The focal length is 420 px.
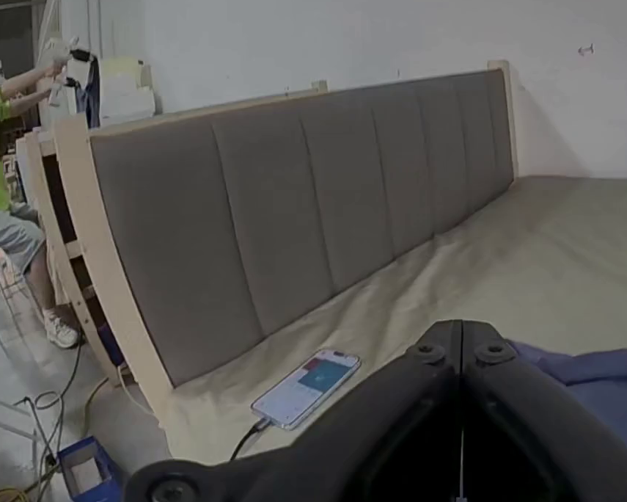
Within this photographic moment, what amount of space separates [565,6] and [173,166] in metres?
1.124

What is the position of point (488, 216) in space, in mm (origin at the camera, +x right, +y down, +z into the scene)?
(423, -77, 953)

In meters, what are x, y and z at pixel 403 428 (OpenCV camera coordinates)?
(0.015, 0.034, 0.075)

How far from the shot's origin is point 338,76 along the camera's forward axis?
5.570 feet

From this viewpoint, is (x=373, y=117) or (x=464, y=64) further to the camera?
(x=464, y=64)

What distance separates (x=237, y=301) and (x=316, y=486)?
0.593 meters

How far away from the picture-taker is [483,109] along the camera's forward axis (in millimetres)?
1005

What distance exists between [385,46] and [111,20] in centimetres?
372.1

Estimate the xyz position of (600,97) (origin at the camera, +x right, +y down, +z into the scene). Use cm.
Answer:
(81.1, -42.1, 92.6)

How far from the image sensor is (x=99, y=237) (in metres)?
0.506

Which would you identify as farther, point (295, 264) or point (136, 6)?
point (136, 6)

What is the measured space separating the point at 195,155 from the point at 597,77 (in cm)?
108.2

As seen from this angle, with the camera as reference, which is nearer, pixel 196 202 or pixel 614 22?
pixel 196 202

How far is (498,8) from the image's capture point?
1049 mm

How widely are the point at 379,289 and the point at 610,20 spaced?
973 mm

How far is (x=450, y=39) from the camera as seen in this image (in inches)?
48.31

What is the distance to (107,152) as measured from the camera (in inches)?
19.22

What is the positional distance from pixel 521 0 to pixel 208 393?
1.285 m

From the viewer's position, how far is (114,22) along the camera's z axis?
3.717m

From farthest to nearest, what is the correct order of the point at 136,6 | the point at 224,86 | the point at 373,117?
1. the point at 136,6
2. the point at 224,86
3. the point at 373,117

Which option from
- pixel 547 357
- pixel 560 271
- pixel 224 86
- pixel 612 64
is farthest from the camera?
pixel 224 86

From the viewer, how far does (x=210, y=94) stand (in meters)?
2.608

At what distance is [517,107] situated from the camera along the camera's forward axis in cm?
114.5
